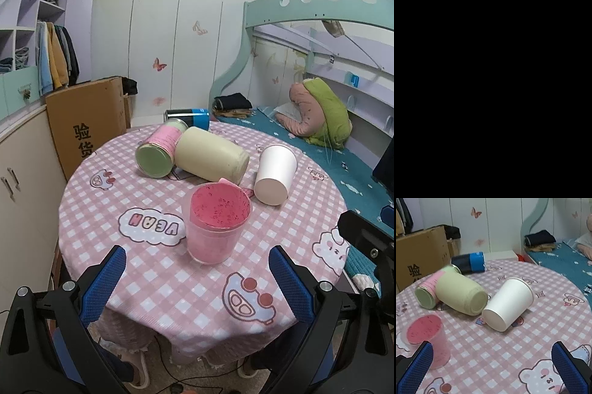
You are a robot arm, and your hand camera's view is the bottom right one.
Q: Depth estimate for the white paper cup @ (x=508, y=304), please.
A: 26.6 centimeters
Q: Does the white paper cup @ (x=508, y=304) measure wider than 4 centimeters across? Answer yes or no.
A: Yes
Q: Can u tell how long the white paper cup @ (x=508, y=304) is
A: 10.6 centimeters
